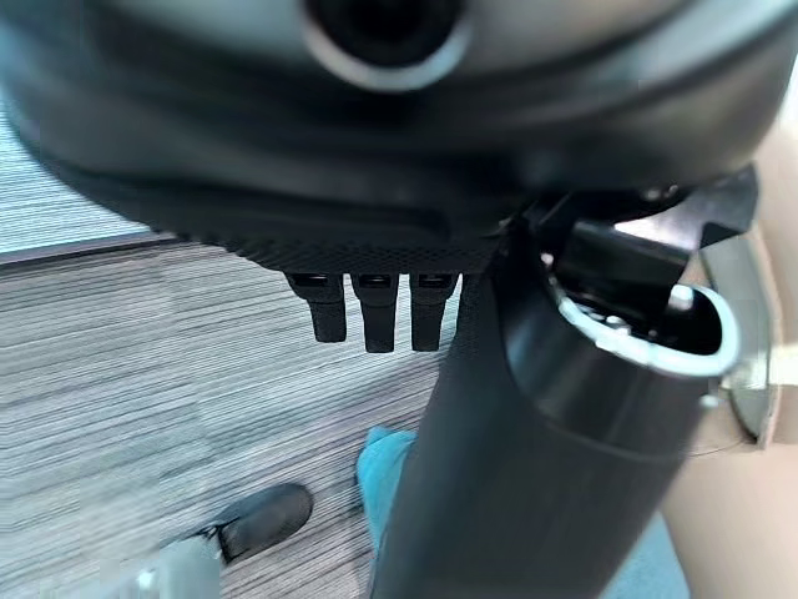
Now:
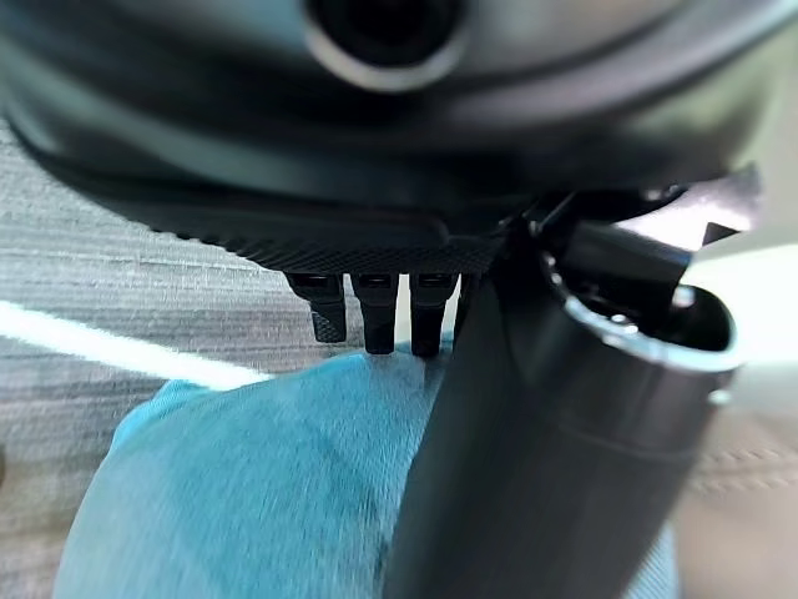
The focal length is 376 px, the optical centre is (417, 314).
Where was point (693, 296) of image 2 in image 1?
on the gripper
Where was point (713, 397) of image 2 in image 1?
on the gripper
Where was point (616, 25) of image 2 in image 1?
on the gripper
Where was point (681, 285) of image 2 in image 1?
on the gripper
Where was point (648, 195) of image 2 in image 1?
on the gripper
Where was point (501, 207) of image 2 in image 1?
on the gripper
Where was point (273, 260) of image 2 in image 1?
on the gripper
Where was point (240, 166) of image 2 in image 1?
on the gripper
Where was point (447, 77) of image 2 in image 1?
on the gripper
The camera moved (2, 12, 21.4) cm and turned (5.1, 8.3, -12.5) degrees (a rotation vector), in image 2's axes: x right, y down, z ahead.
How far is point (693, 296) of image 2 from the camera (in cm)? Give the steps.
Match in image 1: it moves with the camera, so can't triangulate
Depth by eye ≈ 7.1 cm
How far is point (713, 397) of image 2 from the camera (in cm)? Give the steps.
Match in image 1: it moves with the camera, so can't triangulate
Depth by eye ≈ 6.2 cm
